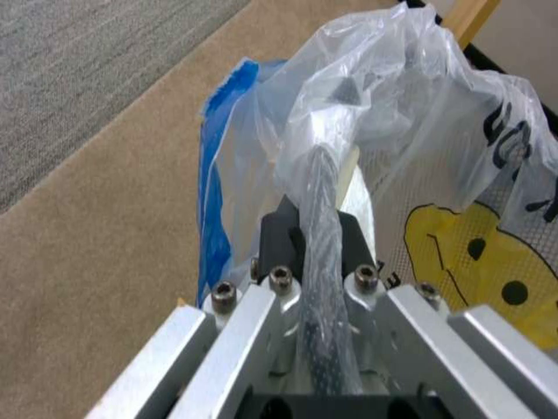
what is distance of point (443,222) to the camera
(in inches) 8.3 in.
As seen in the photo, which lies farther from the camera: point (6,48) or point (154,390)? Point (6,48).
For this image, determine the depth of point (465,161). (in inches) 7.3 in.
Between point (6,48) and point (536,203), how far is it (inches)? 30.7 in.
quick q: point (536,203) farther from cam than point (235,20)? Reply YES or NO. NO.
